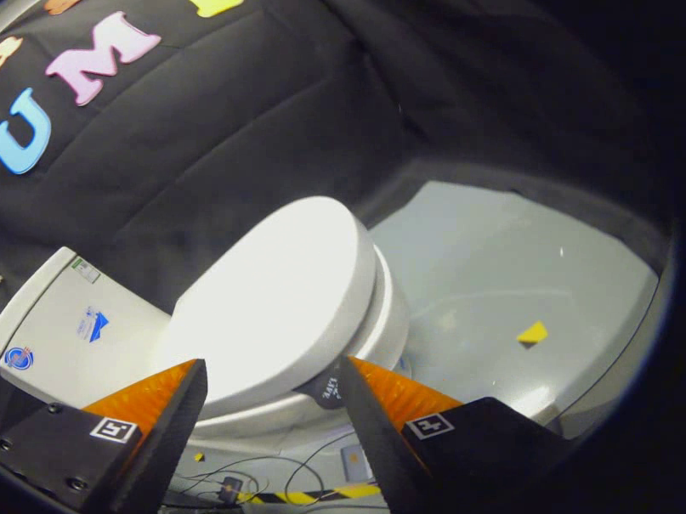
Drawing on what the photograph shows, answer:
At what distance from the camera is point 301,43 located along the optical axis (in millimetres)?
608

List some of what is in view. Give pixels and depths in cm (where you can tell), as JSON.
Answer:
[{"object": "square black-and-white marker", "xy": [114, 429]}, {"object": "toilet tank", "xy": [62, 331], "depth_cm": 25.0}, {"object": "small label", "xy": [86, 270], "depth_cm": 37.3}, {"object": "toilet lid", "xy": [274, 297]}, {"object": "dark tag", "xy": [327, 391]}, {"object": "blue picture sticker", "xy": [94, 325], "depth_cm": 32.0}]

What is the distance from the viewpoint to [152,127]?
0.584 meters

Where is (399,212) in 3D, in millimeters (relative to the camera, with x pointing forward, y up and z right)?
(1037, 188, 219)

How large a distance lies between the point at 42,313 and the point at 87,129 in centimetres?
68.8

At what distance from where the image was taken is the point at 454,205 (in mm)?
906

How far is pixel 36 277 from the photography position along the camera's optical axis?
248 millimetres

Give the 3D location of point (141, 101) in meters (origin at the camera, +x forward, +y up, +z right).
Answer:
(0.523, 0.529, -0.545)

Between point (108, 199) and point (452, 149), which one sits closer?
point (108, 199)

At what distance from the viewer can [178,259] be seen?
0.863 m

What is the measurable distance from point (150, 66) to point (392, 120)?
0.830 metres

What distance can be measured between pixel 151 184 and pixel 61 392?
2.397ft

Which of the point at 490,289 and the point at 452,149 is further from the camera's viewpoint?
the point at 452,149

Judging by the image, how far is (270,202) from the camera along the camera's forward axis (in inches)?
34.55

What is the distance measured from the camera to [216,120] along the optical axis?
657 millimetres

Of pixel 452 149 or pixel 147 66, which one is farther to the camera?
pixel 452 149

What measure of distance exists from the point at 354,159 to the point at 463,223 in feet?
1.439

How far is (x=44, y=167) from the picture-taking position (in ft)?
1.515
